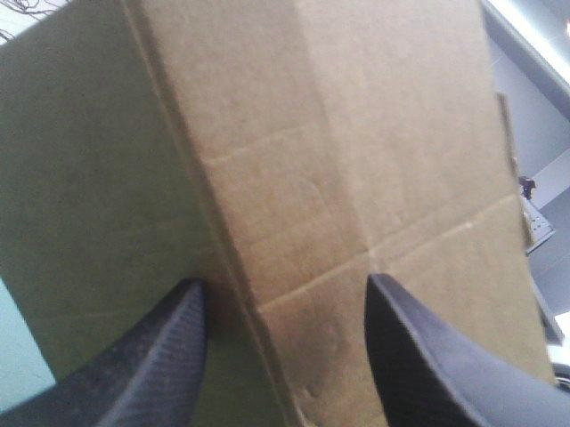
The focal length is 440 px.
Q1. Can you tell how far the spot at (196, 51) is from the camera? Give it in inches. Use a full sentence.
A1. Measured from the camera, the spot at (196, 51) is 4.2 inches away.

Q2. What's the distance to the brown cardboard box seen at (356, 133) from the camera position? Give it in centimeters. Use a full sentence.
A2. Seen from the camera, the brown cardboard box seen at (356, 133) lies at a depth of 14.2 centimeters.

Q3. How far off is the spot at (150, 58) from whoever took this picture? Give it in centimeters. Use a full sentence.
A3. Looking through the camera, the spot at (150, 58) is about 10.1 centimeters away.

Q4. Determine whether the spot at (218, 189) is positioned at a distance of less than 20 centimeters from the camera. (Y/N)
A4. Y

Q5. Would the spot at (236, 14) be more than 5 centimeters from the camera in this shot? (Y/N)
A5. Y

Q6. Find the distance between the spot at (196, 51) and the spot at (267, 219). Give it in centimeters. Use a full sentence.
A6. The vector from the spot at (196, 51) to the spot at (267, 219) has a length of 4.6 centimeters.

